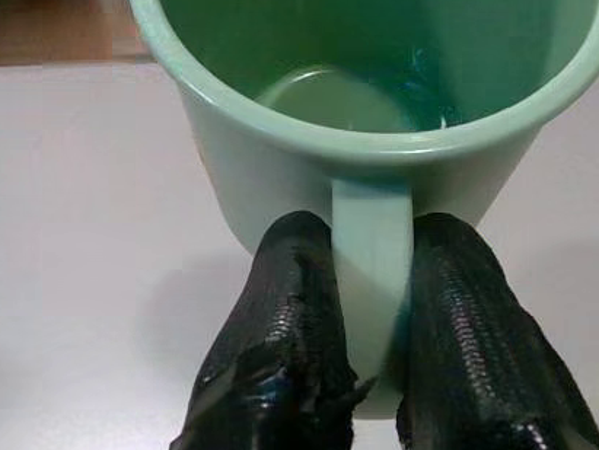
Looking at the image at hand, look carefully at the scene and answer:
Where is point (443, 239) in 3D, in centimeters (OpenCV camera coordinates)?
(2.0, 0.2, 8.1)

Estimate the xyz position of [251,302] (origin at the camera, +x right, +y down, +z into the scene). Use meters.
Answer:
(-0.006, 0.009, 0.072)

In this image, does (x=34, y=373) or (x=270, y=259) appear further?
(x=34, y=373)

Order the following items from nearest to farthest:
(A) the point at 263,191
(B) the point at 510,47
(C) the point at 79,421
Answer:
1. (A) the point at 263,191
2. (B) the point at 510,47
3. (C) the point at 79,421

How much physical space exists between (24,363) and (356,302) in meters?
0.25

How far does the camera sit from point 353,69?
0.17m

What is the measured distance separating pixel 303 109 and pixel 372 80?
0.073 feet

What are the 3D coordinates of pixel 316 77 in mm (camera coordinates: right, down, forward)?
(5, -44, 174)

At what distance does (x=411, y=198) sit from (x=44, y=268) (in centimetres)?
30.5

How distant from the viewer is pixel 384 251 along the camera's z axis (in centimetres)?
8.0

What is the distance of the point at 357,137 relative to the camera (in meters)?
0.08

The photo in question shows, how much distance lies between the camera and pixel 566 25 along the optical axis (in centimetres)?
10.2

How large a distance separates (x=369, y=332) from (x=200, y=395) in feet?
0.08

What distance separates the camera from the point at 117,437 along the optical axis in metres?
0.25

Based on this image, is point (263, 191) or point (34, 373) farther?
point (34, 373)

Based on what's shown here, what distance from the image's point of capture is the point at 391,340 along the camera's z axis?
8.0cm

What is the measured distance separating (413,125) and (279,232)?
92 millimetres

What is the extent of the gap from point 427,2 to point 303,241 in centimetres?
9.4

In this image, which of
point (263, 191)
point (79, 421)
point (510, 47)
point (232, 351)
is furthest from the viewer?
point (79, 421)

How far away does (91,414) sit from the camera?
25.7 centimetres

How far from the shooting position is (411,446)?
78 mm

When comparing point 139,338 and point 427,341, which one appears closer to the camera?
point 427,341

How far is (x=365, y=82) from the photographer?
0.566 ft
